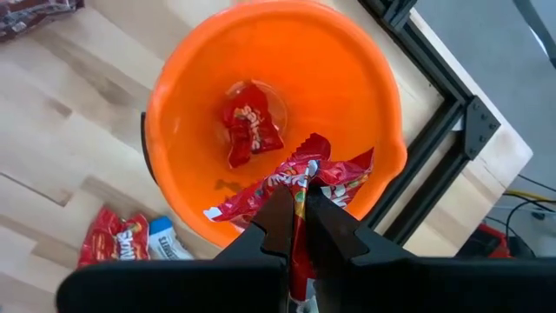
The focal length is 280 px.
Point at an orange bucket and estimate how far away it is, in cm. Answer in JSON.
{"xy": [273, 29], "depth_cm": 18.7}
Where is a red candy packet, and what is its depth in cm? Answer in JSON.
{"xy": [116, 238], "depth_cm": 27.9}
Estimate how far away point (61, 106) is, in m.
0.262
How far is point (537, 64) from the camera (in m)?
1.482
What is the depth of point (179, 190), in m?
0.173
